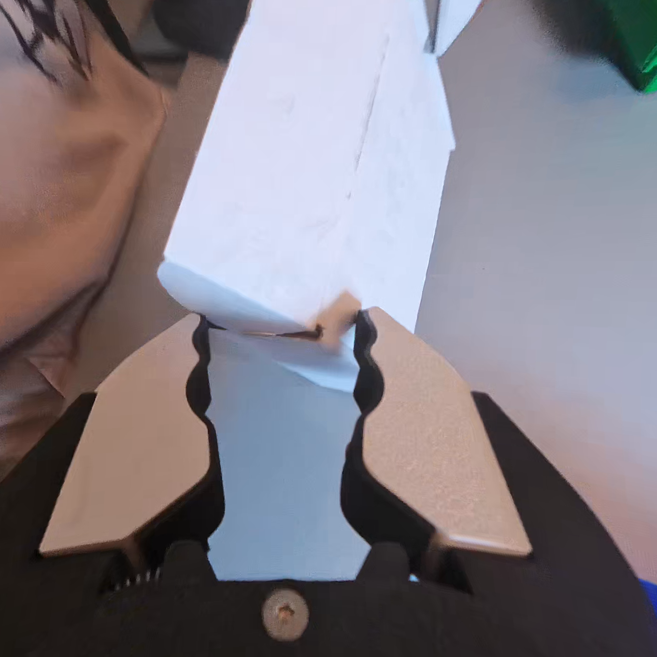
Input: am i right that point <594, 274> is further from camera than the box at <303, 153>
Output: yep
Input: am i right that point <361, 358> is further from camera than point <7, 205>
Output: nope
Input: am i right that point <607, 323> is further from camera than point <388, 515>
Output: yep
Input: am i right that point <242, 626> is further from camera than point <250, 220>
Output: nope
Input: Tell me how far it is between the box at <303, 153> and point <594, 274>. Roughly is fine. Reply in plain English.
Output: My estimate is 20cm.
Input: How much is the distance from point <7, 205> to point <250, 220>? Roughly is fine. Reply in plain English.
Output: Looks like 22cm.
